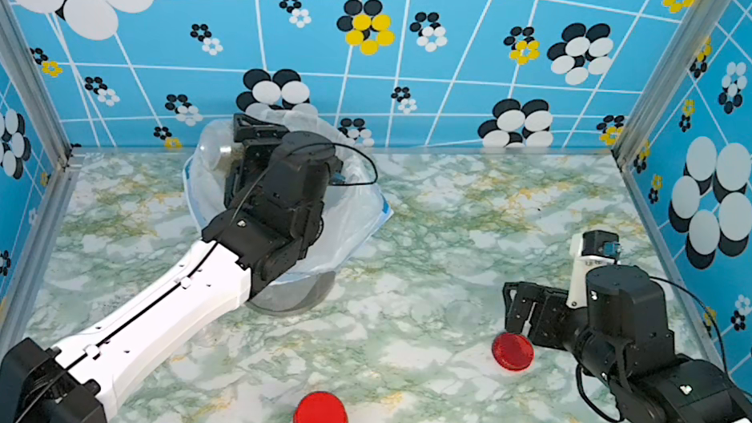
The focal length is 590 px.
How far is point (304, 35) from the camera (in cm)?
106.6
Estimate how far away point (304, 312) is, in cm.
99.2
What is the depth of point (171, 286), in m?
0.522
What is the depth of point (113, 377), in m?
0.456
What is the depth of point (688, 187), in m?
1.071
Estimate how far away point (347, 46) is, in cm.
109.1
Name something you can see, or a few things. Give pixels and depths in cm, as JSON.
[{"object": "near red-lid jar", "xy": [320, 420], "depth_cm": 75.3}, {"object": "red jar lid", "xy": [515, 352], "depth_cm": 92.9}]
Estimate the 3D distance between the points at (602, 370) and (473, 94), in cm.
68.7
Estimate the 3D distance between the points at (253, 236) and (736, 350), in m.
0.849
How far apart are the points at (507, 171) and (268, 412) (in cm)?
67.3
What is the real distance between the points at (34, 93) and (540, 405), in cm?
104.1
